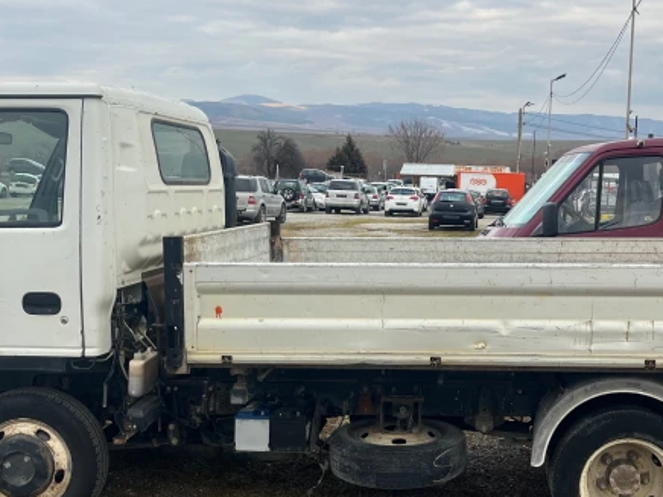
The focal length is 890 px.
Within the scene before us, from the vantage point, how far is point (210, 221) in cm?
617

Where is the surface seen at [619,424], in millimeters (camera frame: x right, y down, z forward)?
(1482, 909, 4441)

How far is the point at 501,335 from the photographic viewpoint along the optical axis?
14.4 ft

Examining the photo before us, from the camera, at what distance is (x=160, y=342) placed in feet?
16.1

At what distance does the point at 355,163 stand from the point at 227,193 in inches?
2852

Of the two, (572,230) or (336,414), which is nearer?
(336,414)

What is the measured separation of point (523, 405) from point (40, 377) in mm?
2684

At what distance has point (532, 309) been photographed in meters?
4.34

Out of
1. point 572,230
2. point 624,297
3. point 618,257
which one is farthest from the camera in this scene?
point 572,230

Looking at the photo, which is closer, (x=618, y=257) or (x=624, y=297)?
(x=624, y=297)

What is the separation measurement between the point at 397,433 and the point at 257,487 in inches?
49.4

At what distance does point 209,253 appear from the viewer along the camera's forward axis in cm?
527

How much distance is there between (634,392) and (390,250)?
2477mm

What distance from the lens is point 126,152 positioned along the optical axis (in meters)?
4.99

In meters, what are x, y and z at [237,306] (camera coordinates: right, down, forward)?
(-0.47, 0.30, 4.58)

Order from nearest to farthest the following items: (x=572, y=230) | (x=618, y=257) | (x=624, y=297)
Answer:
(x=624, y=297)
(x=618, y=257)
(x=572, y=230)

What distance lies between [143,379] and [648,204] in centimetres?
466

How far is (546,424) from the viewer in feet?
14.7

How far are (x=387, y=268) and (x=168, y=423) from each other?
1712 mm

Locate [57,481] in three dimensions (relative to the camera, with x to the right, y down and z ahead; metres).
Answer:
(-1.47, 1.26, 4.93)

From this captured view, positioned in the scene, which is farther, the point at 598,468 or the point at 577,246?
the point at 577,246

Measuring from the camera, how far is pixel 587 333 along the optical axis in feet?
14.2

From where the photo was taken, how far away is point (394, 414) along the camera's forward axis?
4998mm
